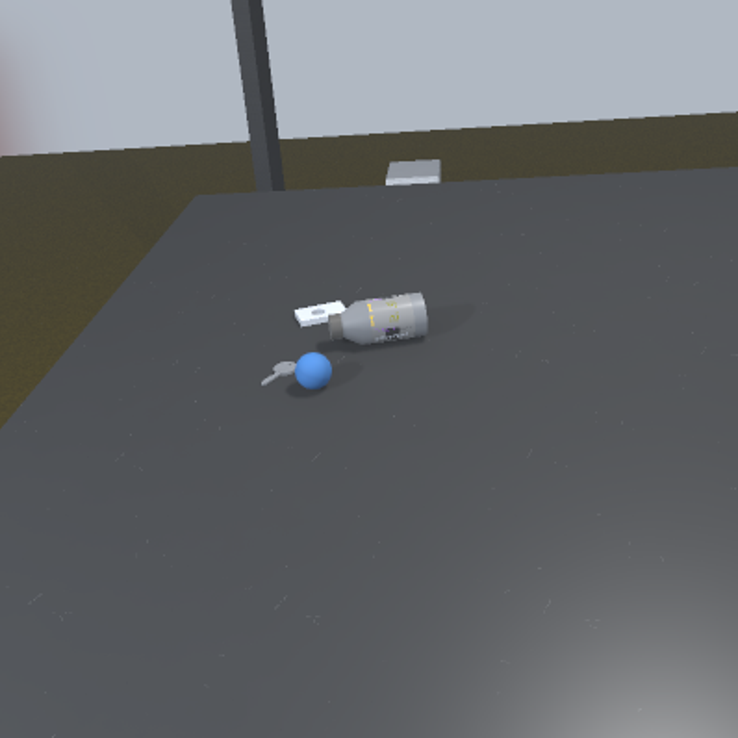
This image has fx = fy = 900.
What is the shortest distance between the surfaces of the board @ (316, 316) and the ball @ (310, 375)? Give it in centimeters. 13.9
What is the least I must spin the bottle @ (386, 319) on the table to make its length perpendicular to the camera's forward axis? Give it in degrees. 10
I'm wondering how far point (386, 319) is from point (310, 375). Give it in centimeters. 13.2
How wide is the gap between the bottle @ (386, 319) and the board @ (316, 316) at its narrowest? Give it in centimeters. 5.2
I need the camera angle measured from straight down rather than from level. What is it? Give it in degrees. 62
